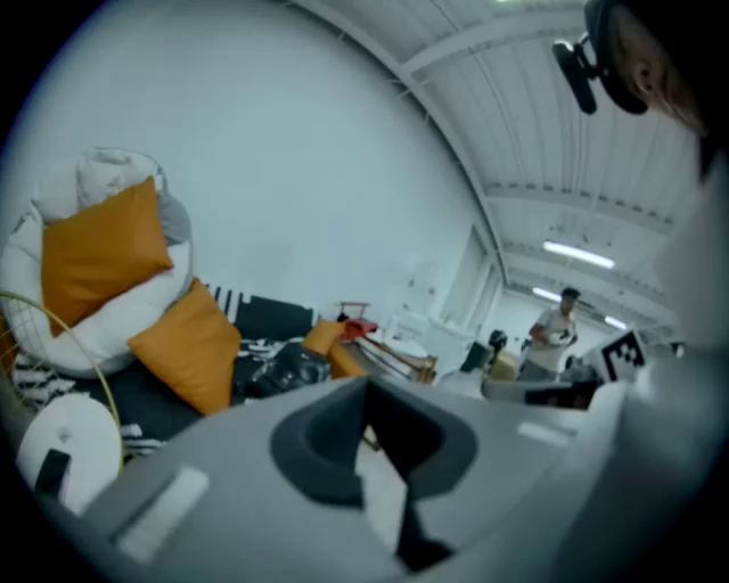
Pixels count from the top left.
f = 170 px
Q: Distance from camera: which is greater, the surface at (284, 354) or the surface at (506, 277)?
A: surface at (506, 277)
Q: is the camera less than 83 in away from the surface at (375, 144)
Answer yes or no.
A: Yes
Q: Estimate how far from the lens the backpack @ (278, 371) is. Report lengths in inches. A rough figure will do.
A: 25
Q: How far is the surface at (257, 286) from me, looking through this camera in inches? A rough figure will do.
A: 36
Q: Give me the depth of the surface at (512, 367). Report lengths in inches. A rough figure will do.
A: 112
